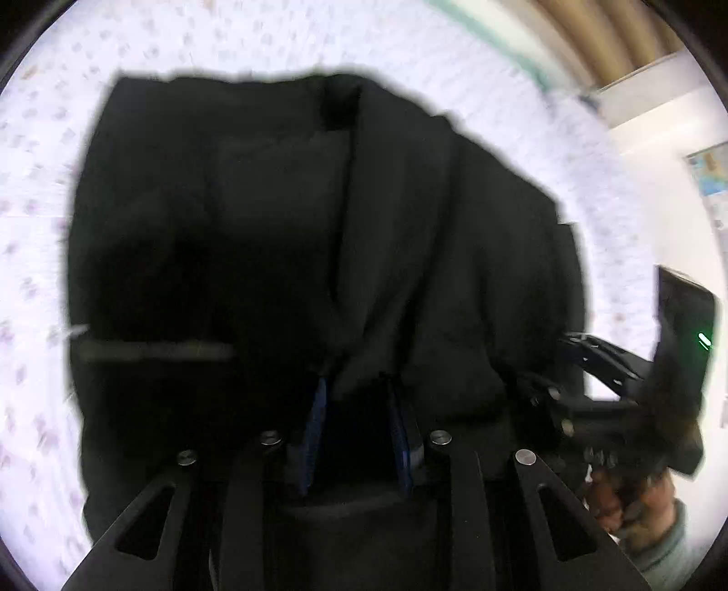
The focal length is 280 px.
For this image, determine the depth of the spot at (600, 294). In centimeters, please. Format: JSON
Answer:
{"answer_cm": 43.1}
Depth reading at the spot at (367, 364) (centimeters)? Format: JSON
Answer:
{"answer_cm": 12.9}
which one is more distant the spot at (596, 263) or the spot at (450, 102)
Format: JSON
Answer:
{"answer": "spot at (596, 263)"}
Estimate depth: the spot at (573, 162). In centimeters, please. Format: JSON
Answer:
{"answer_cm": 49.0}
Has the spot at (334, 360) got more than 7.5 cm of space between it and the camera? Format: JSON
Answer:
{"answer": true}
I want to know how far the spot at (246, 283) is from the camera. In centimeters, please. Format: JSON
Answer:
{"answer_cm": 12.5}
Can you measure the spot at (334, 360) to the spot at (246, 283) (centimeters)? Format: JSON
Answer:
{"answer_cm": 5.5}
